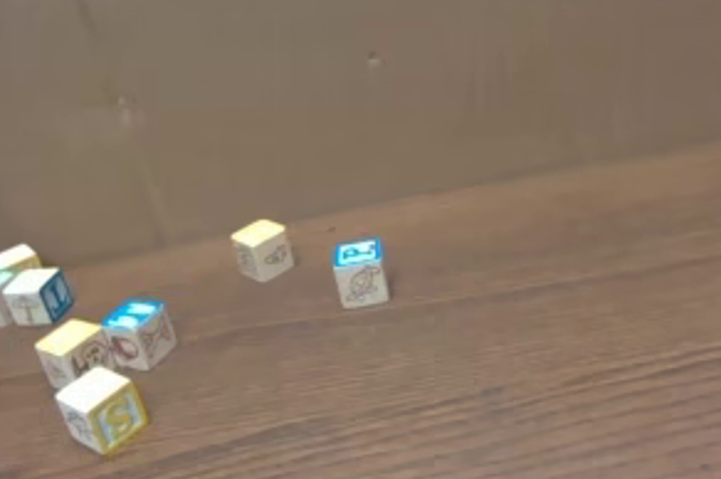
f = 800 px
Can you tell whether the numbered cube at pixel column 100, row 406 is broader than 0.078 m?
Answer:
No
